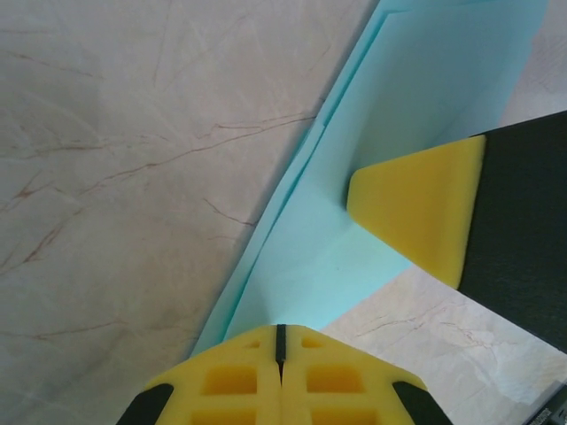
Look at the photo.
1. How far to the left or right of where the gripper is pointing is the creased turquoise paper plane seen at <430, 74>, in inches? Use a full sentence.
The sideways correction needed to align the end effector with the creased turquoise paper plane seen at <430, 74> is 2.0 inches right.
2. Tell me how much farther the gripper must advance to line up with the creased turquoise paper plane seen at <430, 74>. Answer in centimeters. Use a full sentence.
The gripper's remaining advance to be level with the creased turquoise paper plane seen at <430, 74> is 6.0 centimeters.
